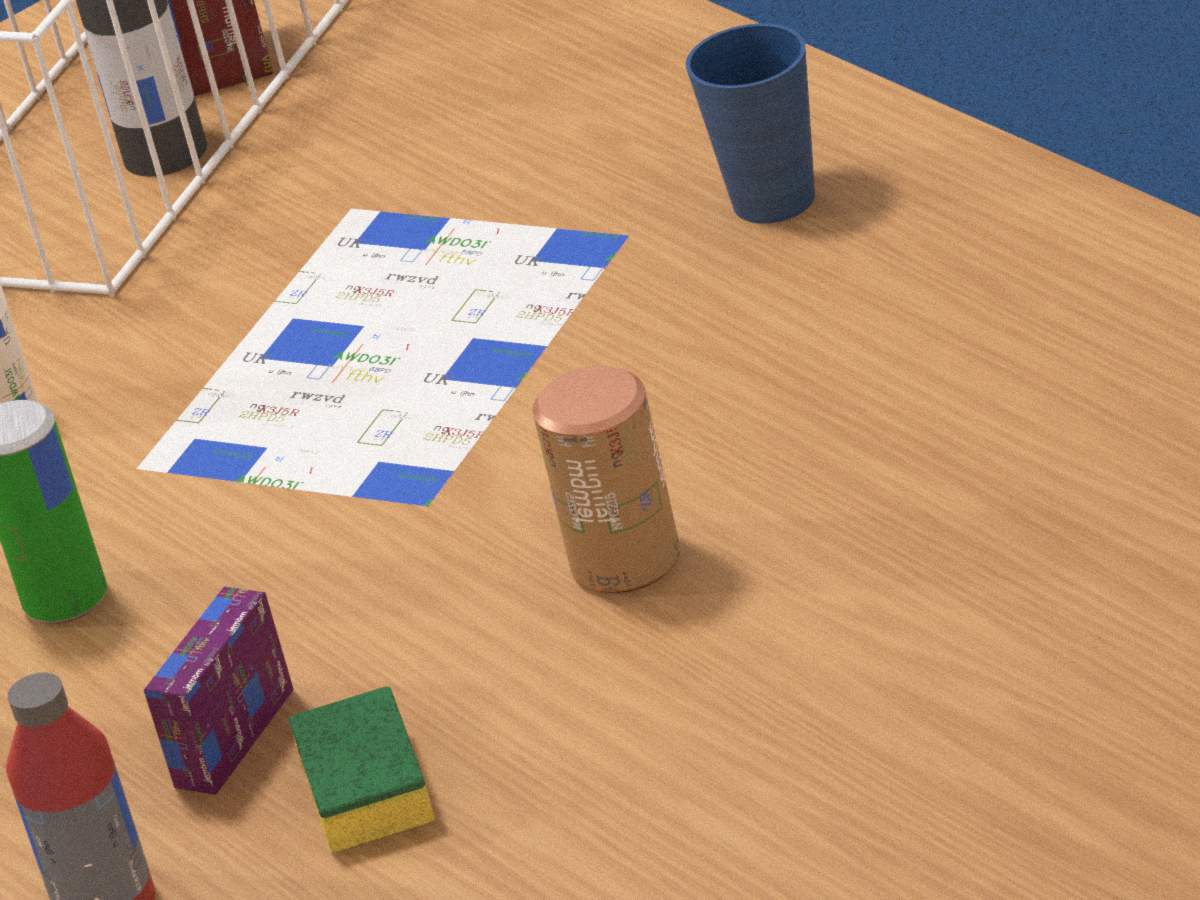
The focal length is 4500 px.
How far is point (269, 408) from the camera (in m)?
2.854
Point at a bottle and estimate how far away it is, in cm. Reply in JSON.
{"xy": [72, 799], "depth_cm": 240.8}
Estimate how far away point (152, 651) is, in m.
2.667
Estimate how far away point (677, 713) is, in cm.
252.5
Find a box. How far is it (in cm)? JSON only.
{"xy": [219, 690], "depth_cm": 253.4}
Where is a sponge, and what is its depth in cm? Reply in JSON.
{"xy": [361, 769], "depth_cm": 248.7}
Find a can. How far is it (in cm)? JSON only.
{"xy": [44, 519], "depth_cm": 266.0}
